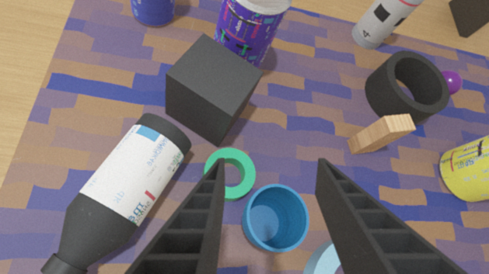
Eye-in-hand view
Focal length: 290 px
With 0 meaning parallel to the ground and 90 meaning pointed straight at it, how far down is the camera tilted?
63 deg.
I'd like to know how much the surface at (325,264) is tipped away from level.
0 deg.
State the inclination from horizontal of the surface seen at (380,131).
90 deg.
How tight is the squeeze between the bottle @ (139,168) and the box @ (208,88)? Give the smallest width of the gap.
26 mm.
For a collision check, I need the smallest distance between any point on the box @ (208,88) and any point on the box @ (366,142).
142 mm.
